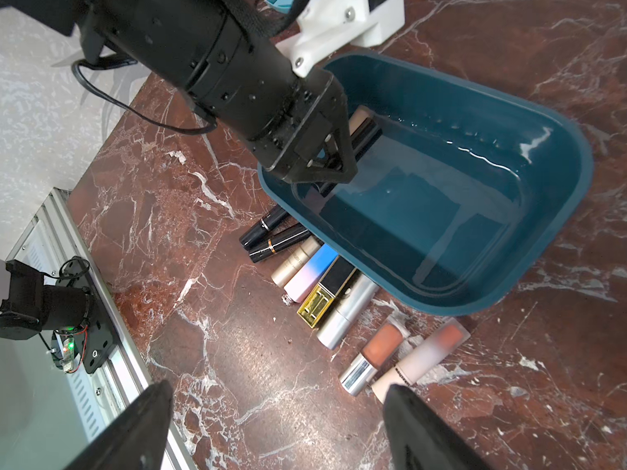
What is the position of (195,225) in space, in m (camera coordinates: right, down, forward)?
(-0.176, -0.013, 0.391)

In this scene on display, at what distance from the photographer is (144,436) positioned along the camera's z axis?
0.071 m

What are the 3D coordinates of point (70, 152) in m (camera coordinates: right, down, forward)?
(-0.535, -0.170, 0.544)

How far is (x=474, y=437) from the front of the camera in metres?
0.243

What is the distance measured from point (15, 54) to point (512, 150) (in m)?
0.736

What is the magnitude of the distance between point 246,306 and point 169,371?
0.137m

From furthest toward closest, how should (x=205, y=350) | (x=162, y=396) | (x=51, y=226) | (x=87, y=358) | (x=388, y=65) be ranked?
(x=51, y=226) → (x=87, y=358) → (x=205, y=350) → (x=388, y=65) → (x=162, y=396)

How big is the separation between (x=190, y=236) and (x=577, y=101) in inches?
17.36

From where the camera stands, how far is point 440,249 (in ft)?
0.927

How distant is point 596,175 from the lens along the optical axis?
0.870 ft

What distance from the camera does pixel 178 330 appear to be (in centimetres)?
35.5

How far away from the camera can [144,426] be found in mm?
71

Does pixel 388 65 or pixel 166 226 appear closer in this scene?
pixel 388 65

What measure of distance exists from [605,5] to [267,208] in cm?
36.8

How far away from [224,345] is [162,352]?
102 mm

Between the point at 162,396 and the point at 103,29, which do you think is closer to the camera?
the point at 162,396

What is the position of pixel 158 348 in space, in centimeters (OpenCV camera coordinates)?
(-21.5, 14.6, 35.7)

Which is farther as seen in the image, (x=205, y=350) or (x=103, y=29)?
(x=205, y=350)

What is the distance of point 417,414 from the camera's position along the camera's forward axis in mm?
80

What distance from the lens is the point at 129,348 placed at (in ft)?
1.225

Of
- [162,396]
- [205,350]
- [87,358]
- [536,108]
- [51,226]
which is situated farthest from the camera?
[51,226]

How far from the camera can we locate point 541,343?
247 mm

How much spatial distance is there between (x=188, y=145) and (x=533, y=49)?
0.439m
